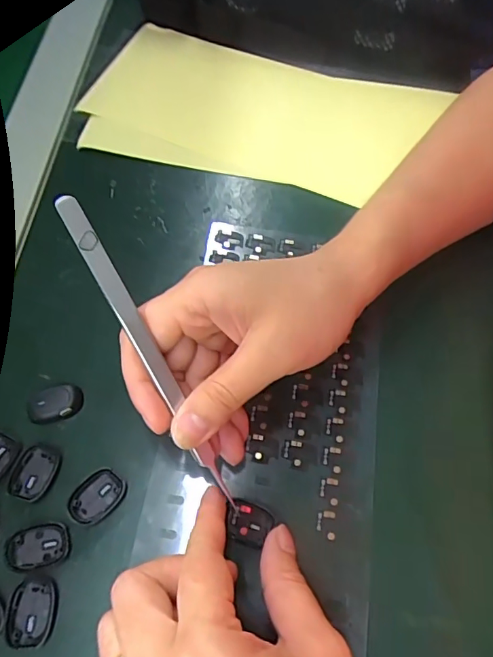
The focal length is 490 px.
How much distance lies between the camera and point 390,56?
0.377 meters

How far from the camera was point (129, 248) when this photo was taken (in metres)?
0.307

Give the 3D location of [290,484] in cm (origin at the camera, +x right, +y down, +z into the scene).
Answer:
(2.2, 7.9, 24.6)

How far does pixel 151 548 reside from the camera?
23.2 cm

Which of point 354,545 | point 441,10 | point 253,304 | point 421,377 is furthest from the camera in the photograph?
point 441,10

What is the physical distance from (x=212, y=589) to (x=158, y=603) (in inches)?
0.95

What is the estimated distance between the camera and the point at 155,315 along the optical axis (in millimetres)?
216

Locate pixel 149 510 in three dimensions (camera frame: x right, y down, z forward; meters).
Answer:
(-0.048, 0.090, 0.242)

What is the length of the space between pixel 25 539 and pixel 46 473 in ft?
0.101

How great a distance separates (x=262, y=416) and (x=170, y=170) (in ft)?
0.604

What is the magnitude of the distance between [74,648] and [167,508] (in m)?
0.069

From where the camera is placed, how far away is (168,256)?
0.305 metres

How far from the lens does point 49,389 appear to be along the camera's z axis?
0.261m

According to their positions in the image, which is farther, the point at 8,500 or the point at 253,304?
the point at 8,500

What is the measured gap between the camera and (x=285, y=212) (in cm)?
32.4

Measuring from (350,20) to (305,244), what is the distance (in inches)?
7.45

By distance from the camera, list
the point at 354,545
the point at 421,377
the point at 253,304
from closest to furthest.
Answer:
the point at 253,304, the point at 354,545, the point at 421,377

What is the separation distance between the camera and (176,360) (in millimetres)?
235

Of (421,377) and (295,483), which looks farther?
(421,377)

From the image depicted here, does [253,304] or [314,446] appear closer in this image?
[253,304]

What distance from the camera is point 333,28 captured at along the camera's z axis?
369 mm

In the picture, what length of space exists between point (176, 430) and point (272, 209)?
17.4cm

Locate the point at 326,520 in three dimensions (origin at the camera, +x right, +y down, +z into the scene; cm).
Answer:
(3.9, 9.3, 23.8)
